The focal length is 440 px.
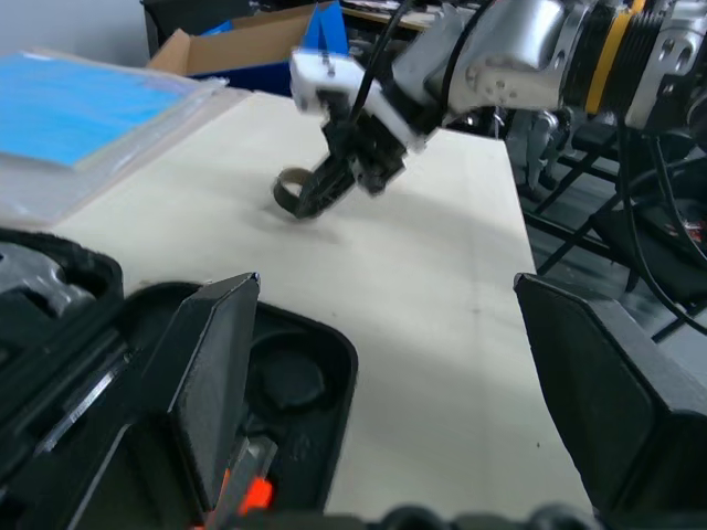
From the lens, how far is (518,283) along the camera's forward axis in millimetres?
102

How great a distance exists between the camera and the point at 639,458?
6.3 cm

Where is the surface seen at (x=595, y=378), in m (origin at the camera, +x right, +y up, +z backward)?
(0.041, -0.019, -0.071)

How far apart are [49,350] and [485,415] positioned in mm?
232

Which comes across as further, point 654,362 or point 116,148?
point 116,148

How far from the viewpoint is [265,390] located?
8.68 inches

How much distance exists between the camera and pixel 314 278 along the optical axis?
0.326 metres

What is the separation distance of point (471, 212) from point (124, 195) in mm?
335

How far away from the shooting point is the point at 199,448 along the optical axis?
64mm

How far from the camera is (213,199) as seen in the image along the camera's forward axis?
398mm

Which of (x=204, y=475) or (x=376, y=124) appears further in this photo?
(x=376, y=124)

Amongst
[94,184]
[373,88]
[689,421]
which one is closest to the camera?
[689,421]

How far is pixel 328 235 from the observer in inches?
14.80

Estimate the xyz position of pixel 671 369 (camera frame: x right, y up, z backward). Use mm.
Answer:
(48, -16, -64)

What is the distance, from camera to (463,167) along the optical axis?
0.553 meters

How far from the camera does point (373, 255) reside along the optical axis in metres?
0.362

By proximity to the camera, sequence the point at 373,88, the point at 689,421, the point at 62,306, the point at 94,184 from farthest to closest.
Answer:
1. the point at 94,184
2. the point at 373,88
3. the point at 62,306
4. the point at 689,421

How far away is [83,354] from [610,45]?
0.323 m

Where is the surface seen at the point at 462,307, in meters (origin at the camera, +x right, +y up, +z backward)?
(0.083, -0.032, -0.324)

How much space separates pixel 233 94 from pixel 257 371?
0.535 metres

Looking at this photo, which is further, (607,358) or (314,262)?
(314,262)

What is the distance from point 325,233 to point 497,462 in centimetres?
22.4

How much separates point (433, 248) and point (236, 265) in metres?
0.170
